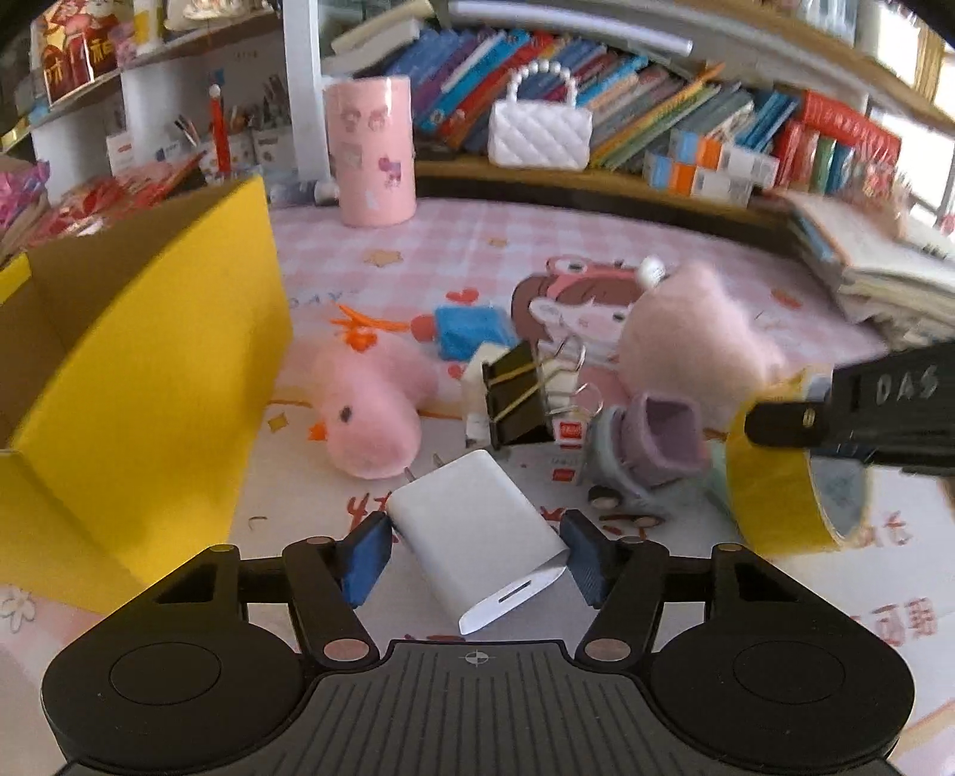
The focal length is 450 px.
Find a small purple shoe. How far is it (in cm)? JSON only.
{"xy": [663, 439], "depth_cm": 16.8}
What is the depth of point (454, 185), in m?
0.515
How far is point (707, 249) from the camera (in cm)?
43.9
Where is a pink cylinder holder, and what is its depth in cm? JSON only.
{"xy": [373, 150], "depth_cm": 37.6}
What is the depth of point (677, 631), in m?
0.152
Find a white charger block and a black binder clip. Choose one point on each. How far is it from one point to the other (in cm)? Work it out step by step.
White charger block: pixel (478, 538), depth ≈ 12.9 cm
Black binder clip: pixel (514, 394), depth ≈ 18.5 cm
Difference across the image ≈ 4.7 cm
Depth difference = 18.5 - 12.9 = 5.6 cm
Distance = sqrt(difference across the image^2 + depth difference^2) = sqrt(4.7^2 + 5.6^2) = 7.3 cm
